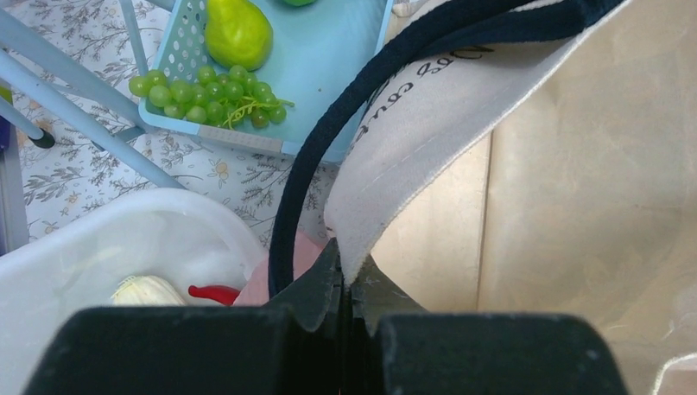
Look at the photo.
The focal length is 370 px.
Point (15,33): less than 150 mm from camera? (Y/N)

N

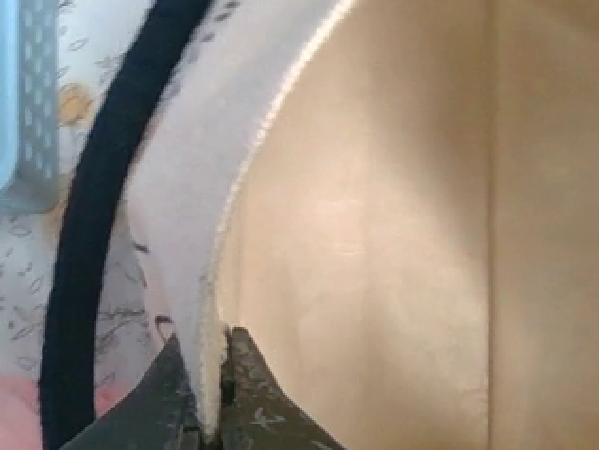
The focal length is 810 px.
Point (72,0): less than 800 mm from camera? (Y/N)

Y

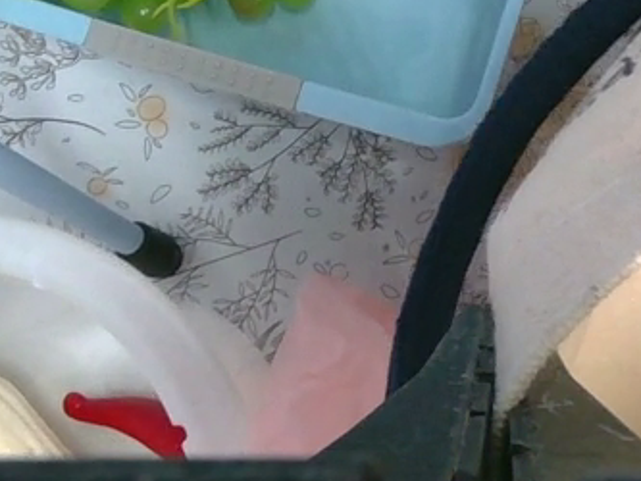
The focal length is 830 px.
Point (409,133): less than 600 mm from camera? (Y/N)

Y

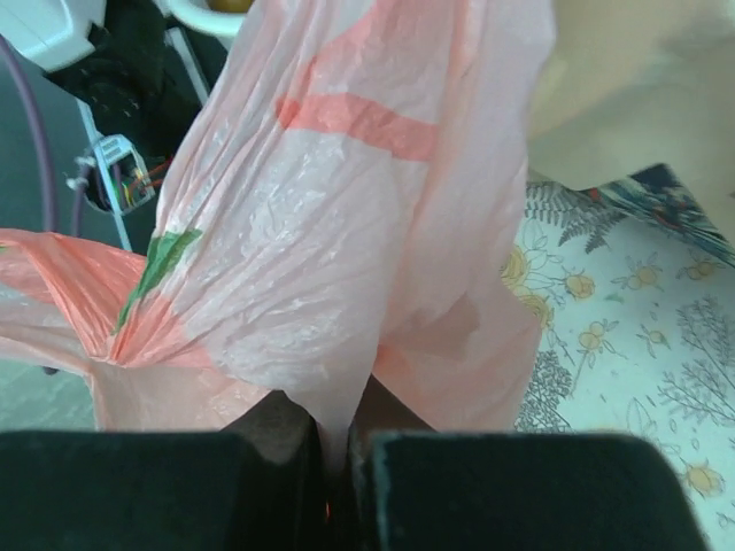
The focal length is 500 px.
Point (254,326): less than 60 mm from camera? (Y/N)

N

